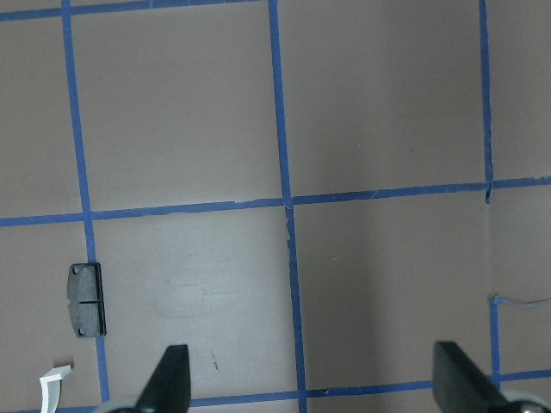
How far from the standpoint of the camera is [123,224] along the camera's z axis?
476 millimetres

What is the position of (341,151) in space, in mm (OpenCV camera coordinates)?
(75, -67, 473)

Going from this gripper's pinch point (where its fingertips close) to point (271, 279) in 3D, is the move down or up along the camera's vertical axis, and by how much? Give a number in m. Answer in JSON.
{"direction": "down", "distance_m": 0.029}

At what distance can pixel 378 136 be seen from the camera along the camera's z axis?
1.551 ft

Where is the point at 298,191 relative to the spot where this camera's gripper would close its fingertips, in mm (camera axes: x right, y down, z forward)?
(12, -77, 316)

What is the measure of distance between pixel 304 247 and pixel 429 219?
0.153m

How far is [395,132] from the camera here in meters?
0.473

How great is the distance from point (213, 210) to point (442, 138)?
11.27 inches

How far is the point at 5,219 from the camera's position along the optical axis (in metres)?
0.474

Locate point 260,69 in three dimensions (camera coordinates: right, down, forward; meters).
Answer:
(-0.020, -0.162, 0.467)

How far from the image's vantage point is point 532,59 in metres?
0.469

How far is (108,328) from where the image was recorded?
484 mm

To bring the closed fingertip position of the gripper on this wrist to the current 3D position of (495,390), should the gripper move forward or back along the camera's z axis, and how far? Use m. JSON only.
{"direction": "back", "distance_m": 0.048}

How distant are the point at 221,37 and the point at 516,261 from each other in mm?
443

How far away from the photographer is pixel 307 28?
464mm

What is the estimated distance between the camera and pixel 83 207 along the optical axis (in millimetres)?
475

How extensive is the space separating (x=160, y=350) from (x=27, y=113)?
12.73 inches

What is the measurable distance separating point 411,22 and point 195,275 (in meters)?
0.393

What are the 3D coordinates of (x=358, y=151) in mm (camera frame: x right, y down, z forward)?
(96, -67, 474)

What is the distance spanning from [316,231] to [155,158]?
21.0 cm

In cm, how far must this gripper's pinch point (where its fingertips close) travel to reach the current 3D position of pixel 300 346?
34.6

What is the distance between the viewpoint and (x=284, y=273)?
1.581 feet
